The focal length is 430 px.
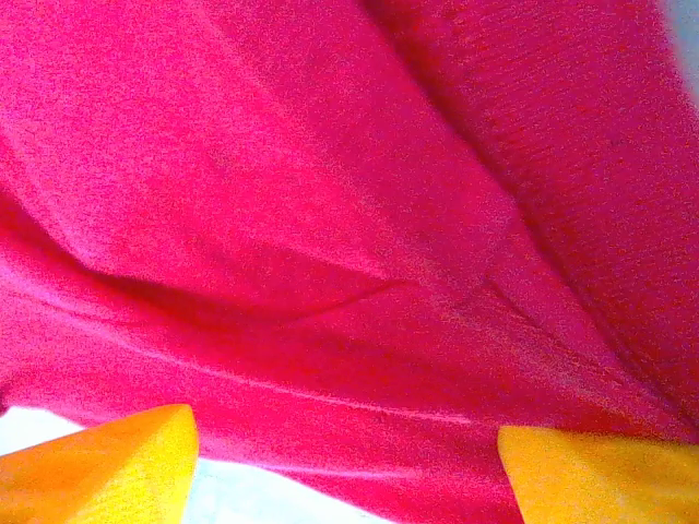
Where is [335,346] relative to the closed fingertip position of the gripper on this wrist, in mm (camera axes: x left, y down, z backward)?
(4, -16, -8)

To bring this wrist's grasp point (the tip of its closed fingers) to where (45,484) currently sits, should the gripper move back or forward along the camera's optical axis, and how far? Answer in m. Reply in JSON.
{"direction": "back", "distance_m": 0.027}

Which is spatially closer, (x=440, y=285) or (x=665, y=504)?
(x=665, y=504)

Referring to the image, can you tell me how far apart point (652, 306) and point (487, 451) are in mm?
50

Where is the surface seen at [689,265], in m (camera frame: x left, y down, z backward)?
(-0.056, 0.000, -0.068)

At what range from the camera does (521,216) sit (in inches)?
2.91

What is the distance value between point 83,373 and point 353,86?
13.4 centimetres

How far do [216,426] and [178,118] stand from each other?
3.44 inches

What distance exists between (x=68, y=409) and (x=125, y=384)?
0.033 m

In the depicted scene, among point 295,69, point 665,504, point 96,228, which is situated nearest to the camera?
point 665,504

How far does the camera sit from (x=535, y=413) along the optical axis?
0.273 ft

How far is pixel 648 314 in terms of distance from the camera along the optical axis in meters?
0.071

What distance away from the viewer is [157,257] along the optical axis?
107 millimetres

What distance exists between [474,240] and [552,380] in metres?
0.030

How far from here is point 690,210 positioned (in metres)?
0.066

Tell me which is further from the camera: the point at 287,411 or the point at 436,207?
the point at 287,411

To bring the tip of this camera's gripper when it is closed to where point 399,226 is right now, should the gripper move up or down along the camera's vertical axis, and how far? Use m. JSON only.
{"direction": "up", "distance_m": 0.042}

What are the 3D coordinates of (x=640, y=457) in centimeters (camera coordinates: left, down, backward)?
(-4.8, 3.2, -6.9)

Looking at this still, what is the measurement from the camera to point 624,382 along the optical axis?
75mm

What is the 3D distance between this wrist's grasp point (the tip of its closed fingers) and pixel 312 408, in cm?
2.6

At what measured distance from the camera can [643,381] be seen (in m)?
0.074

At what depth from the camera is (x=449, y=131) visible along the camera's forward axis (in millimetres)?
74

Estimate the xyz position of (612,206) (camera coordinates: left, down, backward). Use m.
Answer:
(-0.043, -0.009, -0.068)

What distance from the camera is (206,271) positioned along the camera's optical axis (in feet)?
0.345

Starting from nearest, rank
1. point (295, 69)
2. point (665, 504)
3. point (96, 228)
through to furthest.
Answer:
point (665, 504), point (295, 69), point (96, 228)

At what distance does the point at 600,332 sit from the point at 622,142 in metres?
0.032
